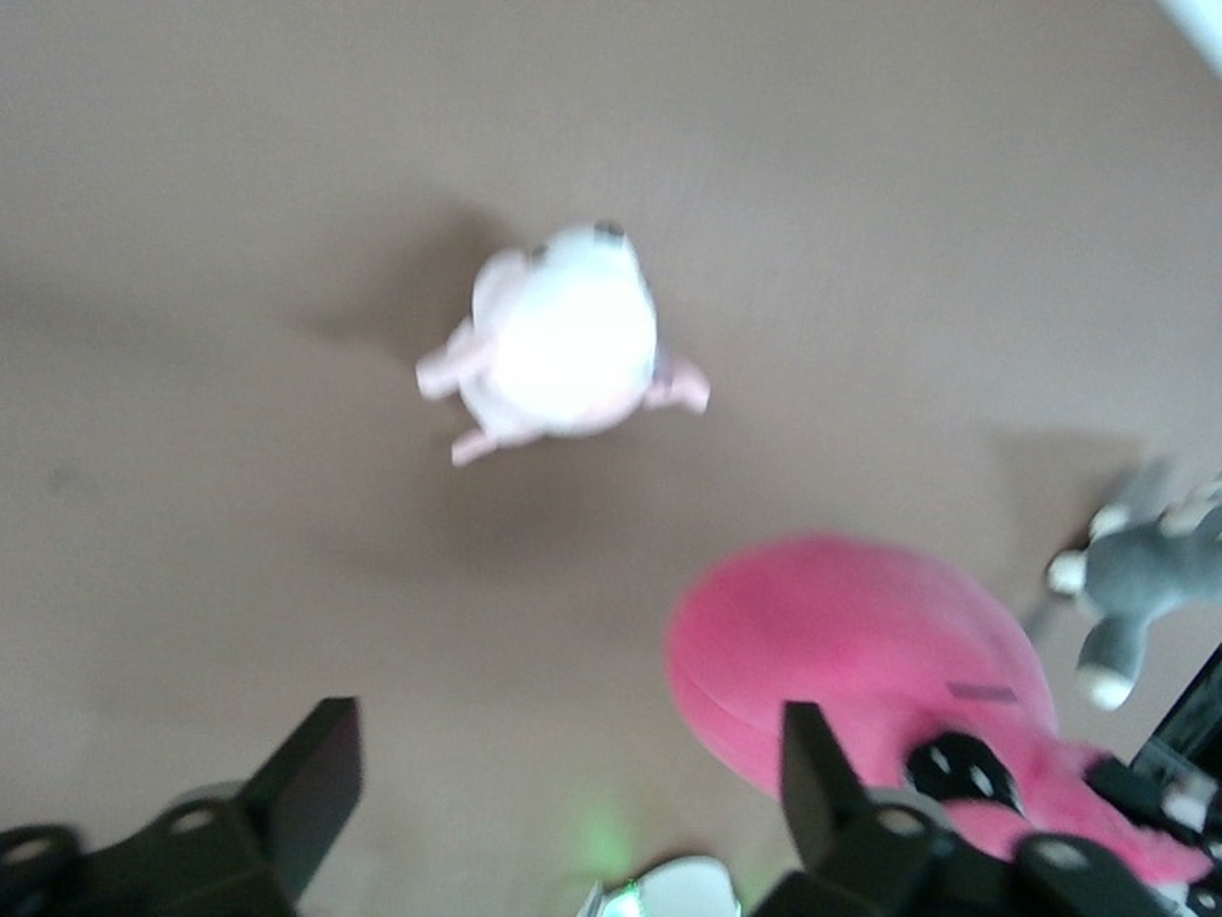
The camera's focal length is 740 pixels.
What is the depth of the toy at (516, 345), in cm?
38.7
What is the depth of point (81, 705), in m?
0.521
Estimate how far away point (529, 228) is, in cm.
50.2
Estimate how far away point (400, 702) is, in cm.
60.8
